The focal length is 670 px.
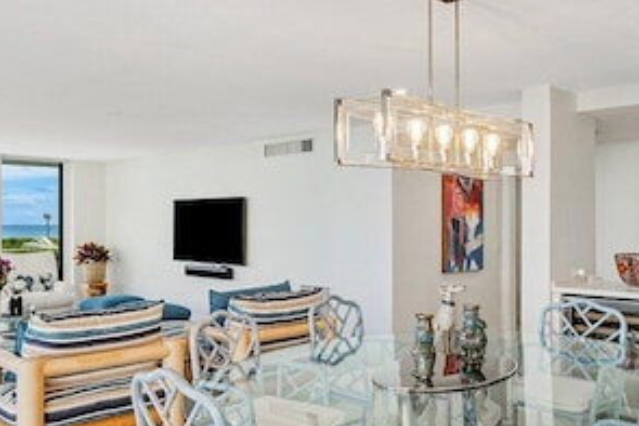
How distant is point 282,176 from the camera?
24.1 feet

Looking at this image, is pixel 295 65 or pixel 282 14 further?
pixel 295 65

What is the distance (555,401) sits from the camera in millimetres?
2846

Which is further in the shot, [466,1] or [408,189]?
[408,189]

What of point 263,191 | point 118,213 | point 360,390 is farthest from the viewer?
point 118,213

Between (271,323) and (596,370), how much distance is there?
7.19 feet

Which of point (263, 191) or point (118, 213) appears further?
point (118, 213)

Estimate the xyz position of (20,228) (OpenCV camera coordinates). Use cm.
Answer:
(-442, 22, 952)

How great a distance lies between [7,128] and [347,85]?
3.81 metres

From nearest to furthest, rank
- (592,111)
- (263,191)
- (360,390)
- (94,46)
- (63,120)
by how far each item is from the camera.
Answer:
1. (360,390)
2. (94,46)
3. (592,111)
4. (63,120)
5. (263,191)

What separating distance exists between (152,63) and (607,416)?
9.81ft

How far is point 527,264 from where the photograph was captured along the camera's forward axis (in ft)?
16.2

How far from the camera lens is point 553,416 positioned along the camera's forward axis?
8.64 feet

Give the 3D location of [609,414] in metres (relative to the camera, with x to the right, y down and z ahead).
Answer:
(1.10, 0.77, 2.67)

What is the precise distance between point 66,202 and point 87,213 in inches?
14.3

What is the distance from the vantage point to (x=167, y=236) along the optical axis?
891cm

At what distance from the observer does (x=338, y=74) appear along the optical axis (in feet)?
14.3

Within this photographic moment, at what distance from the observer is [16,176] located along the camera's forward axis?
9.52m

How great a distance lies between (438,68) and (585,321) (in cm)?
182

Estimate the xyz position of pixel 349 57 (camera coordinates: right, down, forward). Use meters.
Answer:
(0.16, -0.90, 3.92)

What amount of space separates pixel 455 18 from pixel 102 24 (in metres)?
1.66

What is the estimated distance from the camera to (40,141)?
7581mm

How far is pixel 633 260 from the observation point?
4.65 metres
